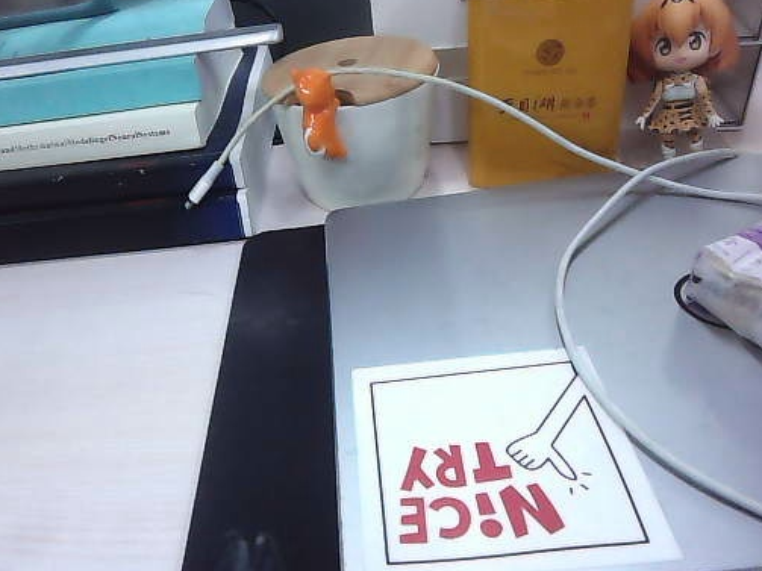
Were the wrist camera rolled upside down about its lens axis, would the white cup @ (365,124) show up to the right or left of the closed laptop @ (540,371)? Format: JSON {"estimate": "right"}
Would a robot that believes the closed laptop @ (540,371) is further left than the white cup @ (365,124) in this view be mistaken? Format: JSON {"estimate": "yes"}
